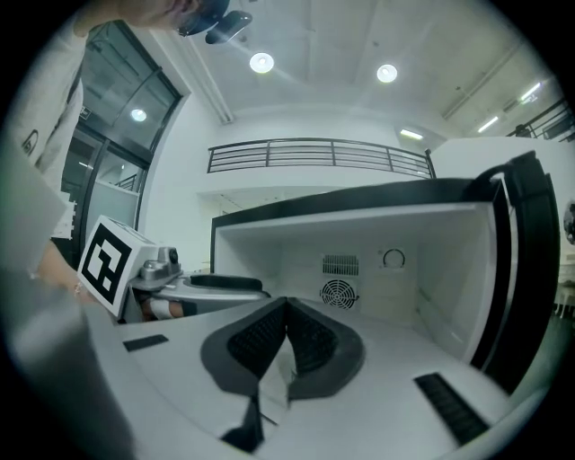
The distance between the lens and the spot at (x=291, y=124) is 119.5 inches.
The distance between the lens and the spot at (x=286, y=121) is 120.3 inches.
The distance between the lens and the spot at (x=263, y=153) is 114.8 inches.
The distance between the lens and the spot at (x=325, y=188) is 105.6 inches.
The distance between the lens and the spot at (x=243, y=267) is 11.5 inches.
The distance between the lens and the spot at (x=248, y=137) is 119.7 inches.
